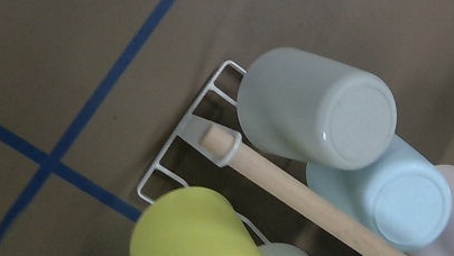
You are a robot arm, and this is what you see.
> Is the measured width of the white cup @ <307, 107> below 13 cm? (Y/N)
Y
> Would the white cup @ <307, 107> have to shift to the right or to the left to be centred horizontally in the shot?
left
